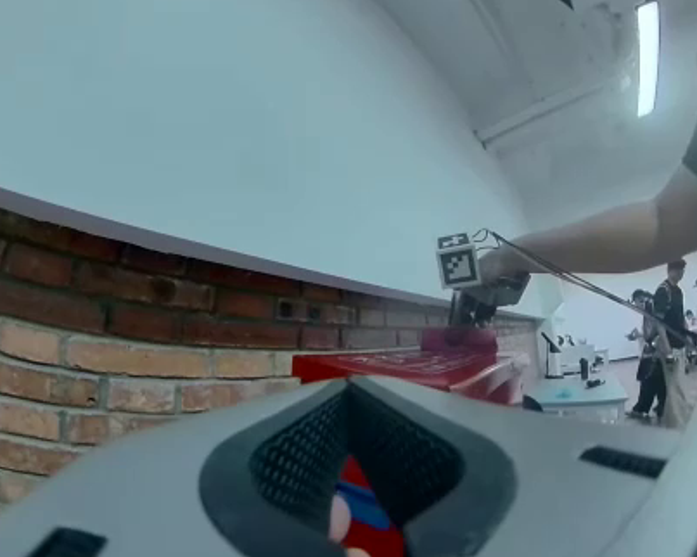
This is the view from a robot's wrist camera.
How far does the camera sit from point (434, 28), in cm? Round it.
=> about 126 centimetres
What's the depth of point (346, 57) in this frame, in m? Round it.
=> about 0.66 metres
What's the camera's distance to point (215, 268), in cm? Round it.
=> about 46 centimetres
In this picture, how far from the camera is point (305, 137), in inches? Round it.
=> about 19 inches
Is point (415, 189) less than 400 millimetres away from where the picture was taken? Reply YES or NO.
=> NO
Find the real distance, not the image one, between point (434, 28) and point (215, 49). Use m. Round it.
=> about 1.79 metres
